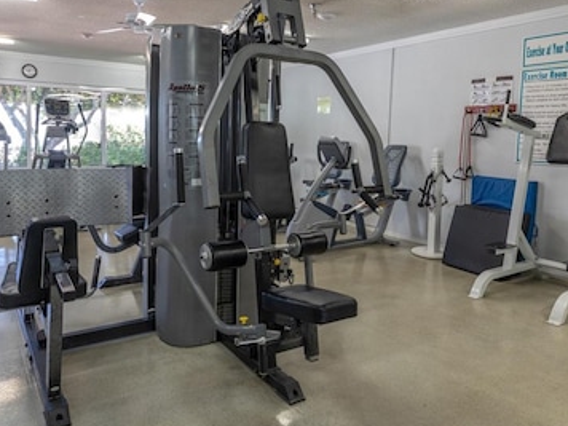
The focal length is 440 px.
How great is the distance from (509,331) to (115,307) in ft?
9.81

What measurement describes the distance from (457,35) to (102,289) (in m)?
4.76

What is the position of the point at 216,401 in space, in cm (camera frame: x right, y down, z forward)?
(-37, 96, 239)

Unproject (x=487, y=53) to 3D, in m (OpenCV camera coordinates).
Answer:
(2.24, -1.79, 4.90)

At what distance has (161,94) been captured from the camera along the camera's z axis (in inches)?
109

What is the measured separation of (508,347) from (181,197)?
8.17 ft

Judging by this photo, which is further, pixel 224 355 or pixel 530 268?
pixel 530 268

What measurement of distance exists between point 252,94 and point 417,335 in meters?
2.03

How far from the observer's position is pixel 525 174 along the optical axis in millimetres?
4055

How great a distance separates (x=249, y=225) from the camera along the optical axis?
2.66 metres

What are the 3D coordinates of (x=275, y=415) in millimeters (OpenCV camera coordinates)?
(-58, 986, 2303)

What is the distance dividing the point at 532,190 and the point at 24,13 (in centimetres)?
578

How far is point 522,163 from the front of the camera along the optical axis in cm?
409

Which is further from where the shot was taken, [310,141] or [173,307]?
[310,141]

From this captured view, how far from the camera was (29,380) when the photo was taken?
2.44 metres

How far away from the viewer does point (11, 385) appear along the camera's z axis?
2383 millimetres

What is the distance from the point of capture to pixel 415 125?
5.76 m

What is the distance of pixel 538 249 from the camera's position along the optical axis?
4795mm

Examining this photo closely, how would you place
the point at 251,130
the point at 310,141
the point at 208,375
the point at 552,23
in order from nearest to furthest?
the point at 251,130 < the point at 208,375 < the point at 552,23 < the point at 310,141

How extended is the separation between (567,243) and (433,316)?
1.94 meters

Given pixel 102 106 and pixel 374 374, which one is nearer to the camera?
pixel 374 374

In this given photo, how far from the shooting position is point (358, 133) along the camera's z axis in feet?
21.8

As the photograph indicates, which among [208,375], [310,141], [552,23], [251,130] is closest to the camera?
[251,130]
